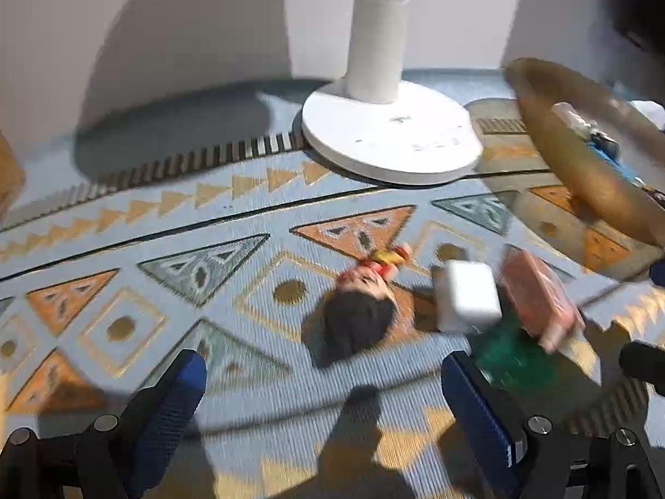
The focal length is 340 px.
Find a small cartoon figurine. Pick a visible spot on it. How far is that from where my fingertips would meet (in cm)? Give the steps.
Where the fingertips would meet: pixel (319, 350), depth ~ 13.1 cm
Small cartoon figurine: pixel (358, 311), depth ~ 14.4 cm
Forward = object depth - fingertip depth = 14.4 - 13.1 = 1.3 cm
Right of the fingertips ~ 1.7 cm
Down from the fingertips ~ -1.4 cm
Total distance = sqrt(forward**2 + right**2 + down**2) = sqrt(1.3**2 + 1.7**2 + (-1.4)**2) = 2.6 cm
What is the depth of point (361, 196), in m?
0.225
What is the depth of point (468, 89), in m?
0.333
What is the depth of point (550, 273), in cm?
15.2
